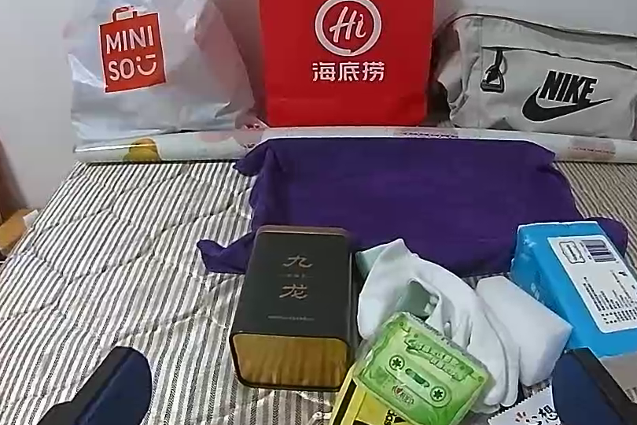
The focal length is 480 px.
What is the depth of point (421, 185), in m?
0.563
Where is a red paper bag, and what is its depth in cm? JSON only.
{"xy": [347, 30], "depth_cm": 59.4}
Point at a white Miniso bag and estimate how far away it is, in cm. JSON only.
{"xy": [141, 30], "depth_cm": 51.1}
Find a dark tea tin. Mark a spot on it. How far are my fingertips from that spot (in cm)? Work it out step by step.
Where the fingertips would meet: pixel (352, 339), depth: about 13.1 cm
Dark tea tin: pixel (292, 305), depth: about 32.3 cm
Forward = object depth - fingertip depth = 32.3 - 13.1 = 19.2 cm
Right of the fingertips: about -4.1 cm
Down from the fingertips: about 2.8 cm
Total distance = sqrt(forward^2 + right^2 + down^2) = sqrt(19.2^2 + (-4.1)^2 + 2.8^2) = 19.8 cm
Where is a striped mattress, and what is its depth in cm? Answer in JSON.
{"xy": [109, 282], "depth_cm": 41.9}
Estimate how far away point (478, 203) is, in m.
0.537
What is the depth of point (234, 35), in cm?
63.2
